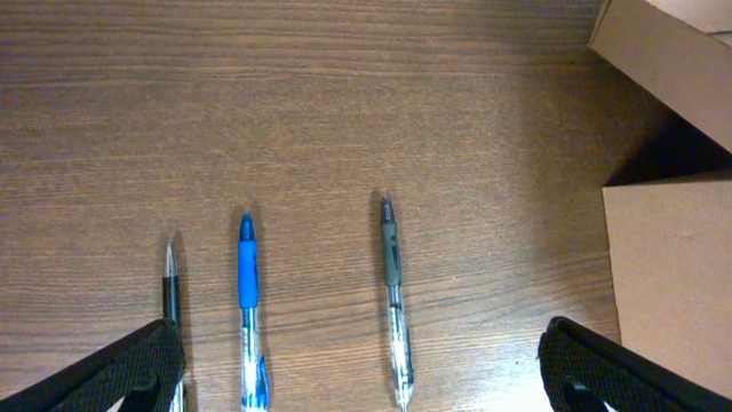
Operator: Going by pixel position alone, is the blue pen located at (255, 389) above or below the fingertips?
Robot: In the shot, the blue pen located at (255, 389) is below the fingertips.
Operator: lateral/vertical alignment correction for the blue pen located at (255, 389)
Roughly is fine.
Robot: Go 7 cm left and 13 cm down.
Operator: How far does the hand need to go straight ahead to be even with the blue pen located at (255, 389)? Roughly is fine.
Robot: 9 cm along the approach axis.
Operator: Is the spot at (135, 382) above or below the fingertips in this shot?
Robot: The spot at (135, 382) appears below the fingertips in the shot.
